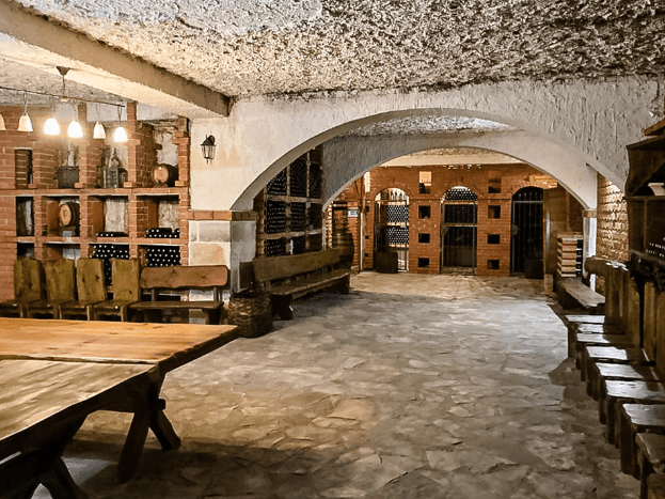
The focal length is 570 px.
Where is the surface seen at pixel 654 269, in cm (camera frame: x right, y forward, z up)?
(218, 388, -14)

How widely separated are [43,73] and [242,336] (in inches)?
133

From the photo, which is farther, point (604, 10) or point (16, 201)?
point (16, 201)

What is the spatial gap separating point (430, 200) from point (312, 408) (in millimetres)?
10425

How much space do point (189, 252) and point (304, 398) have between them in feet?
10.3

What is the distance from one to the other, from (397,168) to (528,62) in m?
9.16

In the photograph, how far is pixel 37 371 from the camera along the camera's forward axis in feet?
7.95

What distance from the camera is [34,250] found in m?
7.39

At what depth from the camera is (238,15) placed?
12.4 feet

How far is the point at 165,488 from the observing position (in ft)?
9.32

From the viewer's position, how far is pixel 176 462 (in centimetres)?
315

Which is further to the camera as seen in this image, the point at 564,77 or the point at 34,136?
the point at 34,136

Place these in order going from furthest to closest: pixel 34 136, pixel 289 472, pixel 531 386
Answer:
1. pixel 34 136
2. pixel 531 386
3. pixel 289 472

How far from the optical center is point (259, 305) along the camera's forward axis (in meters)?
6.50

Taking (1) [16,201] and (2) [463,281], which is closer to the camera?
(1) [16,201]

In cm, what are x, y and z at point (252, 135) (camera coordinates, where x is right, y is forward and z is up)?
(-92, 645, 130)

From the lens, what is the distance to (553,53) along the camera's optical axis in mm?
4666

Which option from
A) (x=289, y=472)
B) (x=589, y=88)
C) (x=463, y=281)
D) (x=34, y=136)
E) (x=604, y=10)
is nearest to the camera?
(x=289, y=472)

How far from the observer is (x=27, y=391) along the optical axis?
215 cm

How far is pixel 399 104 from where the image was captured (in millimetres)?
5941

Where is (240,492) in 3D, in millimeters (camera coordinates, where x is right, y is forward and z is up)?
(-458, 2816, -1208)

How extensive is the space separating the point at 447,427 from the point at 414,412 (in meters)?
0.33

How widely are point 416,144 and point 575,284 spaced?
11.1 ft
